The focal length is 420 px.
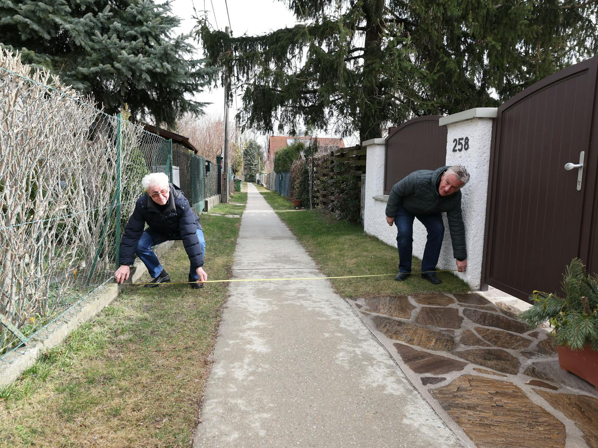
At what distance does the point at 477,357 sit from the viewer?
306 cm

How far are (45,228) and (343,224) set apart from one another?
7.49m

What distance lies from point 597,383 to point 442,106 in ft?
25.8

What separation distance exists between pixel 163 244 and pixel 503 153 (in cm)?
492

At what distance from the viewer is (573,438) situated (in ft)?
6.97

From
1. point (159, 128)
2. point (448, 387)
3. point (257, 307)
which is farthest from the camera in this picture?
point (159, 128)

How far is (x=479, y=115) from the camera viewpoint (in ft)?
14.7

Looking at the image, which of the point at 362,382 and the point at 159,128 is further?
the point at 159,128

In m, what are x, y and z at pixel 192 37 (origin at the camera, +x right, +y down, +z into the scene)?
(-2.39, -4.23, 9.39)

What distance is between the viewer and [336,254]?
22.4 ft

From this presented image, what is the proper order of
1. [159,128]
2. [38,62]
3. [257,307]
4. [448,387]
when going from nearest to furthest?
[448,387]
[257,307]
[38,62]
[159,128]

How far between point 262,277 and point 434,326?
2396 millimetres

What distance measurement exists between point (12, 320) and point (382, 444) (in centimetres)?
260

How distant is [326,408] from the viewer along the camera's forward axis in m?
2.37

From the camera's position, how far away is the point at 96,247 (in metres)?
4.46

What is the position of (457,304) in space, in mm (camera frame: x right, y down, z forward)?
(1634, 831, 4273)

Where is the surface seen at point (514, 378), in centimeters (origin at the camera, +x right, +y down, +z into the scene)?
(143, 102, 275)

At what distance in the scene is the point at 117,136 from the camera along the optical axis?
458 centimetres

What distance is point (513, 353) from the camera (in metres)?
3.13

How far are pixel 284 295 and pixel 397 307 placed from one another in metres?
1.22

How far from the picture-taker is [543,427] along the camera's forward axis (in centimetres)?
222

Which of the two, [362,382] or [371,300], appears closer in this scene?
[362,382]

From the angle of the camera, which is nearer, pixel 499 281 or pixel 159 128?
pixel 499 281
